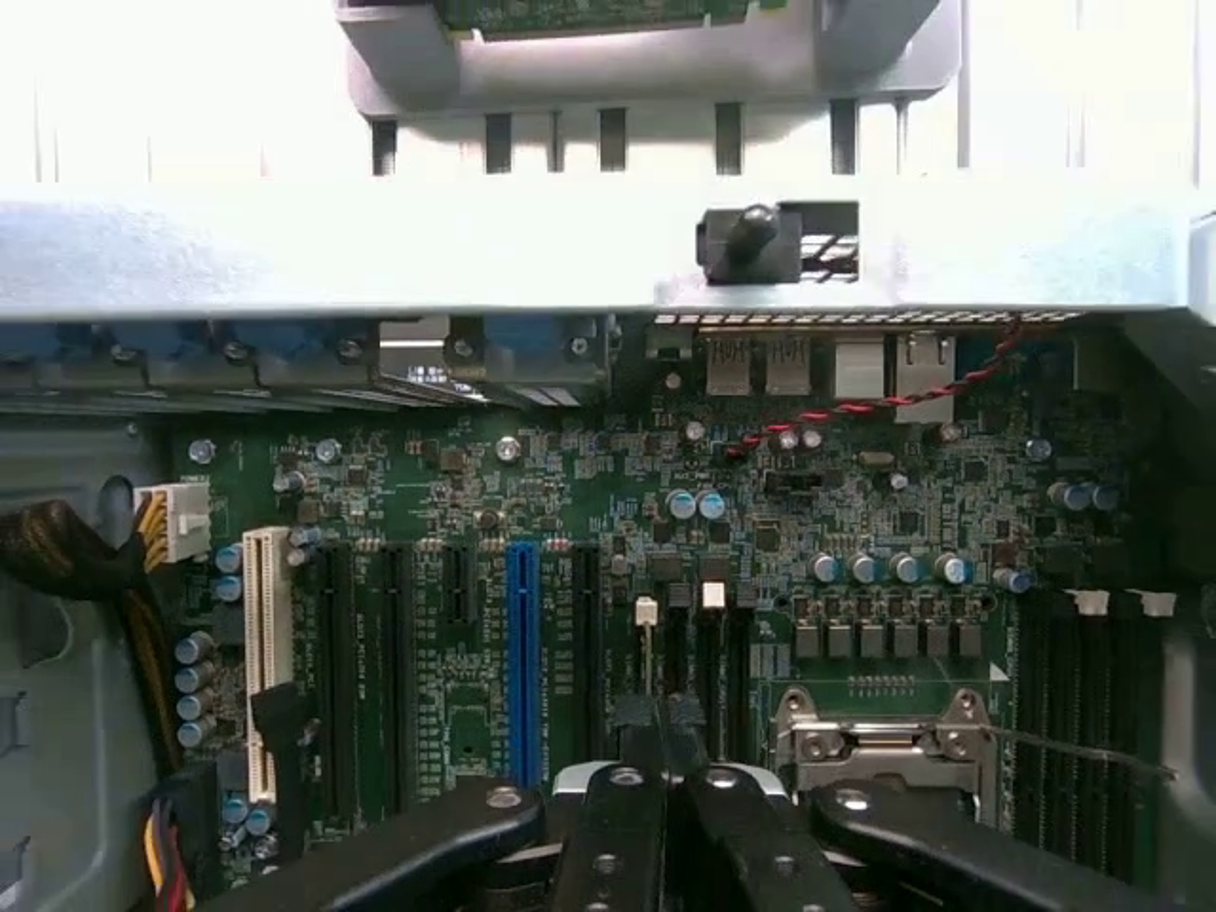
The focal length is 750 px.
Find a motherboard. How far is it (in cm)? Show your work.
Pixel: (470, 580)
Edges: (179, 623), (1116, 610)
Size in the image = sqrt((1116 - 179)**2 + (623 - 610)**2) = 937 px
True size ~ 29.6 cm
Depth = focal length * true size / size in the image = 750 * 29.6 / 937 = 23.7 cm
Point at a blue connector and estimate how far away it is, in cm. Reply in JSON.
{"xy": [521, 555], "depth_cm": 23.5}
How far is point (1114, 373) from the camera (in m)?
0.217
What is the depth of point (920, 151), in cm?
25.4
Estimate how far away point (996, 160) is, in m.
0.253
